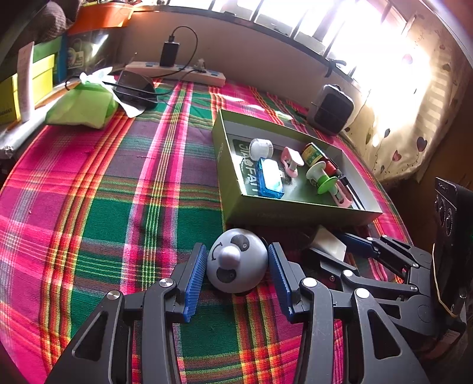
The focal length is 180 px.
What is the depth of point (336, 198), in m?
0.23
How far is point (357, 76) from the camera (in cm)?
47.0
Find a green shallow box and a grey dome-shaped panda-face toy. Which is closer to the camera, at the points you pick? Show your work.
Green shallow box: at (301, 207), depth ≈ 14.4 cm
Grey dome-shaped panda-face toy: at (237, 260), depth ≈ 10.5 cm
Comparison: 10.5 < 14.4
Closer: grey dome-shaped panda-face toy
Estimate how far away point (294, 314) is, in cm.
6.3
